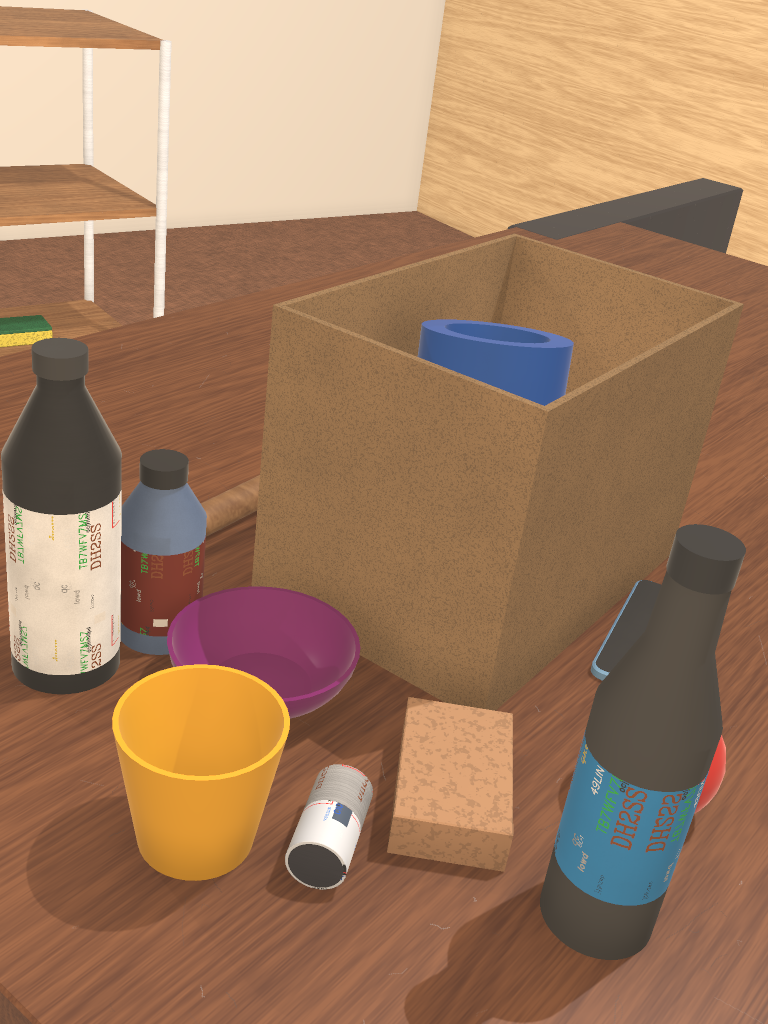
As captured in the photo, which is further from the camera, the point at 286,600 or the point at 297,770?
the point at 286,600

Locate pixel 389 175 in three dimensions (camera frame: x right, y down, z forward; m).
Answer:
(0.024, -1.495, 4.985)

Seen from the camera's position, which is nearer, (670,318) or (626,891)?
(626,891)

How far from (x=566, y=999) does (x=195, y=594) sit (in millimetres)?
337

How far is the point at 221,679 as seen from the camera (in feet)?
1.986

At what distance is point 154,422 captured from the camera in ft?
3.401

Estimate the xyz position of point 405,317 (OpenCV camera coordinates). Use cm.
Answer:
(1.6, -14.4, 82.9)

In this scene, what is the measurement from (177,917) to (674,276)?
1353mm

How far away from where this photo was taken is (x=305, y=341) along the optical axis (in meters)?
0.700

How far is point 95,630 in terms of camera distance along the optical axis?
2.236 ft

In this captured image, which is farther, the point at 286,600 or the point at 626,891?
the point at 286,600

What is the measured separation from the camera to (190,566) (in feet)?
2.351

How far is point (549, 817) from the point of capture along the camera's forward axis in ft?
2.142

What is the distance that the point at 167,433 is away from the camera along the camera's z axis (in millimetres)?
1020

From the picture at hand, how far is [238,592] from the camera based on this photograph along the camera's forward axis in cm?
74.9

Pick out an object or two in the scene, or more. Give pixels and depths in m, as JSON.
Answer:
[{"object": "box", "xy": [454, 785], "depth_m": 0.625}]

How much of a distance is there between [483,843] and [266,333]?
0.787 meters

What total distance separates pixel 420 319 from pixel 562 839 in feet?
1.395
